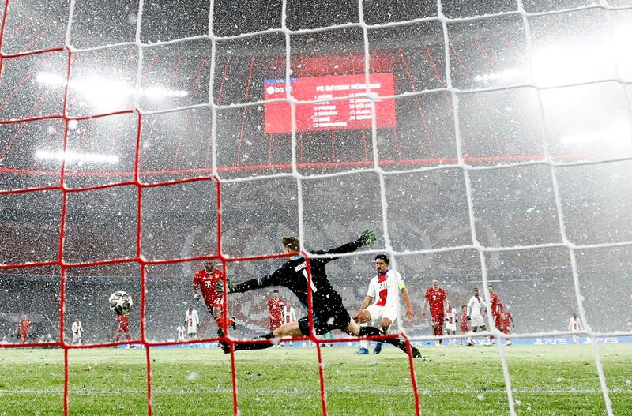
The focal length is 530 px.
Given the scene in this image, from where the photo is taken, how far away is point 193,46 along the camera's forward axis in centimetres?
2058

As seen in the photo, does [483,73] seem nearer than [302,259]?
No

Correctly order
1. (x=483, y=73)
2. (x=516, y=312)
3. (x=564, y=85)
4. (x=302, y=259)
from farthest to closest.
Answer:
(x=483, y=73) → (x=516, y=312) → (x=302, y=259) → (x=564, y=85)

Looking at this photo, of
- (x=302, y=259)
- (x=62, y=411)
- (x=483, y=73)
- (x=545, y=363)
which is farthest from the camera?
(x=483, y=73)

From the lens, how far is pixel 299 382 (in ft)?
15.4

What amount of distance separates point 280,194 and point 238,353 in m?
11.7

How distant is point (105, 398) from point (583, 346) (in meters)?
8.70

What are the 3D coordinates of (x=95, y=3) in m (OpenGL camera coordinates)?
(-7.71, 7.17, -18.67)

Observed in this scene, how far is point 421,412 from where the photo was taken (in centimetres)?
328

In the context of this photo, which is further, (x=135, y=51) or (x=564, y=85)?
(x=135, y=51)

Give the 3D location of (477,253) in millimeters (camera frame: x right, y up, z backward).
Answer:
(5214, -1479, -17188)

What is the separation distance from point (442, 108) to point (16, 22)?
1504 centimetres

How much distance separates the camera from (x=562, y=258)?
17.5 m

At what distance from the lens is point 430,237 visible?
688 inches

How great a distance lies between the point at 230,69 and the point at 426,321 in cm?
1221

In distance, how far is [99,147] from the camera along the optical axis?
20062mm

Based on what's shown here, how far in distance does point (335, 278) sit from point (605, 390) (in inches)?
600

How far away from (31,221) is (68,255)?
1.63 metres

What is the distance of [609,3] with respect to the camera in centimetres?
1742

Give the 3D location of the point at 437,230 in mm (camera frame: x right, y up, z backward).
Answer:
(3996, -755, -17547)

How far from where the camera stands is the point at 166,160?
66.7ft

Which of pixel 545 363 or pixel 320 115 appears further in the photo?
pixel 320 115

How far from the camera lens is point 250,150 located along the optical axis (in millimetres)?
20828
